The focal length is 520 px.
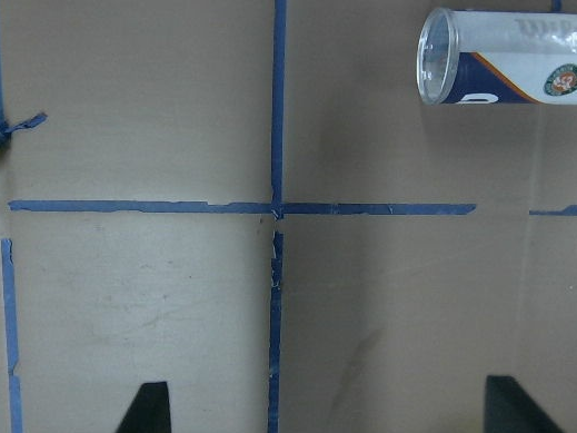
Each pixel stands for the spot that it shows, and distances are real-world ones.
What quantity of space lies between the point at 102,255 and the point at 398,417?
1.067ft

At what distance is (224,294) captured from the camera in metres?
0.479

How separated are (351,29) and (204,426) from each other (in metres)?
0.394

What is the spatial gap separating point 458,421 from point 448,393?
1.29 inches

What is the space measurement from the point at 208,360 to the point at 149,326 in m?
0.064

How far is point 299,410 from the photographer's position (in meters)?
0.505

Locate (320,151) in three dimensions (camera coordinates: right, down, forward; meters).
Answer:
(0.029, -0.058, 0.462)

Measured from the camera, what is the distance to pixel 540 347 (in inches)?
20.18

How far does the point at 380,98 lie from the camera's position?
1.503 feet

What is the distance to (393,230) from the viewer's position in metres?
0.480

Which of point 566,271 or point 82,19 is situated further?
point 566,271

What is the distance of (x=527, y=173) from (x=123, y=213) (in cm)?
37.1

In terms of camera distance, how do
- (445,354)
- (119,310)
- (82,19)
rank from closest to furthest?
(82,19) < (119,310) < (445,354)

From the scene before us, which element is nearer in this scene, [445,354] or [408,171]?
[408,171]

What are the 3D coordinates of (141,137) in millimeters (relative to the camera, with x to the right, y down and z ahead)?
(-128, -69, 448)

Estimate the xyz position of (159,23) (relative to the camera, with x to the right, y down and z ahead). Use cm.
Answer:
(-10.9, -16.3, 43.3)

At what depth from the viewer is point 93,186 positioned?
0.453 metres

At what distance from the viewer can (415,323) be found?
1.634 ft

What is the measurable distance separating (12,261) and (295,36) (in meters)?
0.320

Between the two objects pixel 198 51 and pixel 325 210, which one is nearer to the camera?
pixel 198 51

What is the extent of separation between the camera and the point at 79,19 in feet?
1.402

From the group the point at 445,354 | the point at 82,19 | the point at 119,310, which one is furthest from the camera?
the point at 445,354

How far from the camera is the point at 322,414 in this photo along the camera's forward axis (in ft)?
1.666
